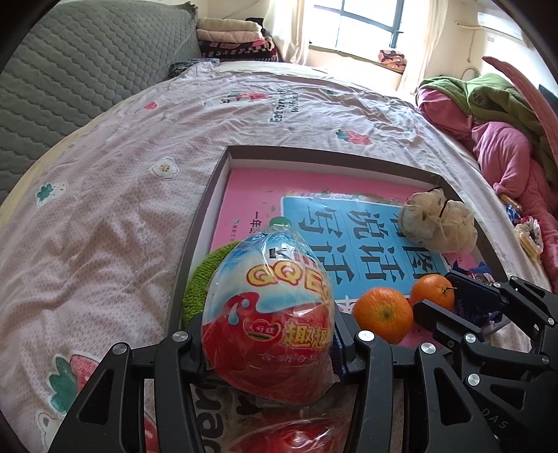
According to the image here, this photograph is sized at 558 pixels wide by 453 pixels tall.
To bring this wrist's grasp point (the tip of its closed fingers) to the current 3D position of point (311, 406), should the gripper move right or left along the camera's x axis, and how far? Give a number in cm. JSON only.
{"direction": "right", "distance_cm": 2.2}

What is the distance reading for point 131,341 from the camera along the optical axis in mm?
111

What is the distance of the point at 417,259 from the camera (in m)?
0.174

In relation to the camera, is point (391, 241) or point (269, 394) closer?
point (269, 394)

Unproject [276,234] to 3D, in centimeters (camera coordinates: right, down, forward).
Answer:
(0.0, -0.2, 9.6)

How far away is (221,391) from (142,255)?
0.421 ft

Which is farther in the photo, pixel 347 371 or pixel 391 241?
pixel 391 241

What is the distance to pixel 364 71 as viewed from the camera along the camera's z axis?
6.348 ft

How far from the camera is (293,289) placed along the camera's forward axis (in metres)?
0.076

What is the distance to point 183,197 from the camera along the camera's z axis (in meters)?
0.206

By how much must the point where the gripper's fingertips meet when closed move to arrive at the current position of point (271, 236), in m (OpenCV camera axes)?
(-0.002, -0.036, -0.035)

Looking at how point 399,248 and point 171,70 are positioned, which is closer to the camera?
point 399,248

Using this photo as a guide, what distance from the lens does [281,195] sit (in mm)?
218

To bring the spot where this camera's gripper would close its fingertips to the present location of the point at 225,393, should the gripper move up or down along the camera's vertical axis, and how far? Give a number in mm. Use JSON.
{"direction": "down", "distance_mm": 57}

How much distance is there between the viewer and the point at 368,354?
0.219 ft

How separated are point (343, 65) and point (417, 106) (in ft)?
6.512

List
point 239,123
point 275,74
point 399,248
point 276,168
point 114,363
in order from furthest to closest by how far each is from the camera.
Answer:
point 275,74
point 239,123
point 276,168
point 399,248
point 114,363

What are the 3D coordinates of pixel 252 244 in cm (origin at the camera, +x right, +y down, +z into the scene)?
(-1.0, 0.2, 9.0)

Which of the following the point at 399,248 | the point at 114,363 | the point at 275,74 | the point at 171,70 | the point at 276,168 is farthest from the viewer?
the point at 171,70

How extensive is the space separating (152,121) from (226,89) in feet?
0.847

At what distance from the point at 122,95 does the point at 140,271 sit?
33.30 inches

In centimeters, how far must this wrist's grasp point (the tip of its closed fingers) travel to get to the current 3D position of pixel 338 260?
6.6

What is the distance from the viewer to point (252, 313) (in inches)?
2.64

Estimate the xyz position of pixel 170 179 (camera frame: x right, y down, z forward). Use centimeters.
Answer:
(-11.9, -6.8, 21.7)

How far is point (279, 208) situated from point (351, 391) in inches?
6.57

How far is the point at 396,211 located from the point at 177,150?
0.286m

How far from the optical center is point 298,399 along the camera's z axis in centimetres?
7.3
